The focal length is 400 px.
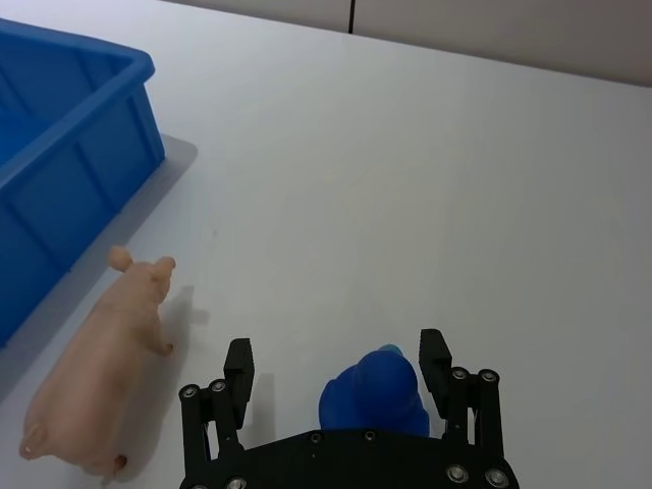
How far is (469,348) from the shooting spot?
208mm

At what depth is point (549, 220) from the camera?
26.7 cm

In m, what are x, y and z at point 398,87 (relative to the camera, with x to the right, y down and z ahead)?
(0.067, -0.142, 0.359)

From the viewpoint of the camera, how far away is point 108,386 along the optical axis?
0.484ft

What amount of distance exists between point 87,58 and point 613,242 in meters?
0.353

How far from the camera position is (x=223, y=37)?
15.90 inches

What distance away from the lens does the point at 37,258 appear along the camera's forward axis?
0.662ft

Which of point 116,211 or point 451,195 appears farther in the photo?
point 451,195

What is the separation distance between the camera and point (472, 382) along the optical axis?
0.146m

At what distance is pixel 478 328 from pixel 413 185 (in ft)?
0.367

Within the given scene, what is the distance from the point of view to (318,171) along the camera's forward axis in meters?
0.289

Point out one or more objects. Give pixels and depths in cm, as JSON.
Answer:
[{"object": "box", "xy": [72, 152], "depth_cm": 20.3}]

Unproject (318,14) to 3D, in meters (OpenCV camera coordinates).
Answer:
(-0.006, -0.244, 0.421)

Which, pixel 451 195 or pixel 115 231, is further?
pixel 451 195

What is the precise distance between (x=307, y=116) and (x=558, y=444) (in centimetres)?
27.3

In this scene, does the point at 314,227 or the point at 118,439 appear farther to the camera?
the point at 314,227

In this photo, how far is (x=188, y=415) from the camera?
13.8cm

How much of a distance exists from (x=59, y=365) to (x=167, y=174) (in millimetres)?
164
